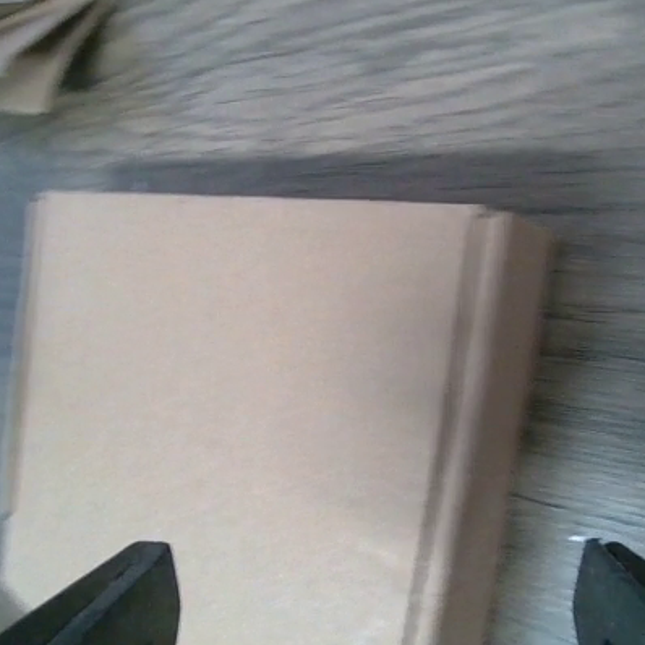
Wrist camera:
gripper lateral delta to the box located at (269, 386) (m)	left 0.027
fingertips to the box along approach axis (m)	0.072
